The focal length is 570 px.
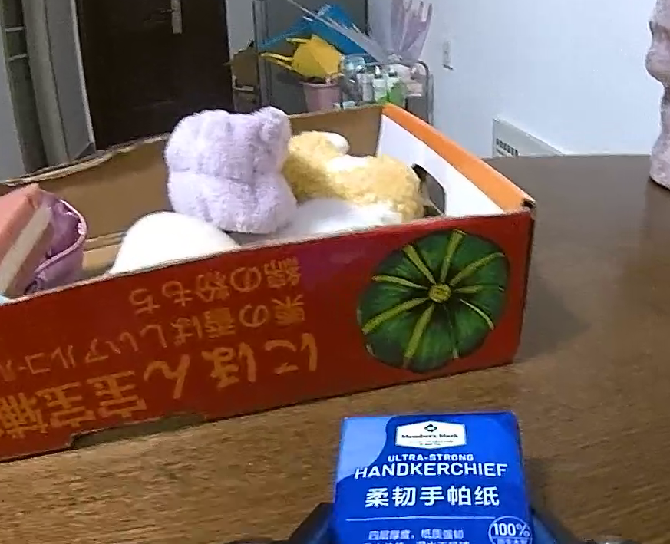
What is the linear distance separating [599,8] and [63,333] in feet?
3.355

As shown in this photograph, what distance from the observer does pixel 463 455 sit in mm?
145

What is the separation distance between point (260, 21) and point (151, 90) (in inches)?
81.13

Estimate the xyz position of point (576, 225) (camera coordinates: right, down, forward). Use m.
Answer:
(0.161, -0.035, 0.365)

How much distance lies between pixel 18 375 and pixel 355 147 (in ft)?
0.935

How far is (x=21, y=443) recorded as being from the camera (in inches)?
8.10

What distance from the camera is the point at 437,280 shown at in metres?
0.208

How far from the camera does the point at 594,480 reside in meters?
0.171

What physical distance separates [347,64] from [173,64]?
2.752m

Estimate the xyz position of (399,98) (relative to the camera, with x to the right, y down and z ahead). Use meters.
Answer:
(0.191, -0.567, 1.804)

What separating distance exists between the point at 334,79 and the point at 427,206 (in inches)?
84.46

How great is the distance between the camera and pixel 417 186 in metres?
0.299

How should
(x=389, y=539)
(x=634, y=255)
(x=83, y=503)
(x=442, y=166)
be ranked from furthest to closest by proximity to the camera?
1. (x=634, y=255)
2. (x=442, y=166)
3. (x=83, y=503)
4. (x=389, y=539)

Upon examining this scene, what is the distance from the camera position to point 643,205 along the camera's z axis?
402 mm

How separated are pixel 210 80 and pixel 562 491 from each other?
475.1cm

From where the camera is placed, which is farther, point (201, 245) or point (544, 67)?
point (544, 67)

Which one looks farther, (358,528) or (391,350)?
(391,350)

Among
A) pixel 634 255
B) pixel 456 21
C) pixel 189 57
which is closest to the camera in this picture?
pixel 634 255

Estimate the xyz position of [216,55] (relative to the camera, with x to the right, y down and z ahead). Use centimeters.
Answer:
(-100.4, -177.2, 439.0)

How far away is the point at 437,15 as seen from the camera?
5.721ft

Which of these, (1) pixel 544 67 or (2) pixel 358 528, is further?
(1) pixel 544 67

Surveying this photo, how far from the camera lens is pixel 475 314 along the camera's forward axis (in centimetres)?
21.8

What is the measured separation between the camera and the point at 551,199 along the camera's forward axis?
0.410m
